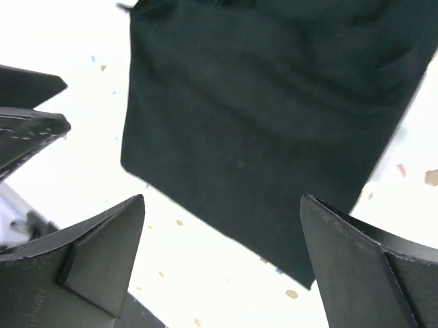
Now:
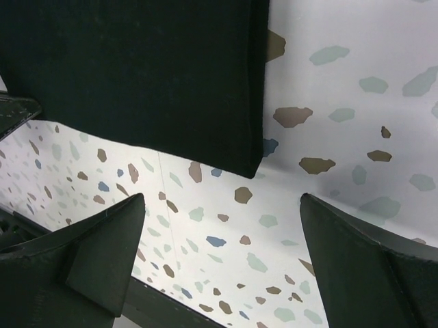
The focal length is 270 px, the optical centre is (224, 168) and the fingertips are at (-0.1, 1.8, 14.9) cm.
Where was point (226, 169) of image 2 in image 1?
[288, 272]
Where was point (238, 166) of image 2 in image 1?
[300, 274]
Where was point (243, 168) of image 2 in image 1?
[303, 277]
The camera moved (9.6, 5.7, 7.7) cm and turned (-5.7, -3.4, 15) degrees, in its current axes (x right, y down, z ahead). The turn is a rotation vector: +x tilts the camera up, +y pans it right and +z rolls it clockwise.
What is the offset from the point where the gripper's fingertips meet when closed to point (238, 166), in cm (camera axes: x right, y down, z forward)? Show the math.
In image 1: (300, 274)
Lens distortion: small
With the camera's turn undone = (300, 274) rotated by (5.7, 3.4, -15) degrees = (336, 221)
Parallax in x = 336 - 238 = 98 px
Pixels from centre = 336 - 224 = 112 px
Depth = (focal length * move right - pixels from centre * move ahead) / parallax = (270 * 9.6 - 112 * 7.7) / 98 = (2592 - 862.4) / 98 = 1729.6 / 98 = 17.6 cm
Right of the camera = (x - centre x) * depth / focal length = (238 - 224) * 17.6 / 270 = 0.9 cm
Down from the camera = (y - centre y) * depth / focal length = (166 - 168) * 17.6 / 270 = -0.1 cm
Offset = (right, down, depth) - fingertips = (0.9, -0.1, 17.6) - (-0.1, 1.8, 14.9) = (1.0, -1.9, 2.7) cm
Is that point where the fingertips would close? no
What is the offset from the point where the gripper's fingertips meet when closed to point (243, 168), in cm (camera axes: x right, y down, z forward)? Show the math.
In image 1: (303, 277)
Lens distortion: small
With the camera's turn undone = (303, 277) rotated by (5.7, 3.4, -15) degrees = (340, 224)
Parallax in x = 340 - 243 = 97 px
Pixels from centre = 340 - 224 = 116 px
Depth = (focal length * move right - pixels from centre * move ahead) / parallax = (270 * 9.6 - 116 * 7.7) / 97 = (2592 - 893.2) / 97 = 1698.8 / 97 = 17.5 cm
Right of the camera = (x - centre x) * depth / focal length = (243 - 224) * 17.5 / 270 = 1.2 cm
Down from the camera = (y - centre y) * depth / focal length = (168 - 168) * 17.5 / 270 = 0.0 cm
Offset = (right, down, depth) - fingertips = (1.2, 0.0, 17.5) - (-0.1, 1.8, 14.9) = (1.3, -1.8, 2.6) cm
Is that point where the fingertips would close? no
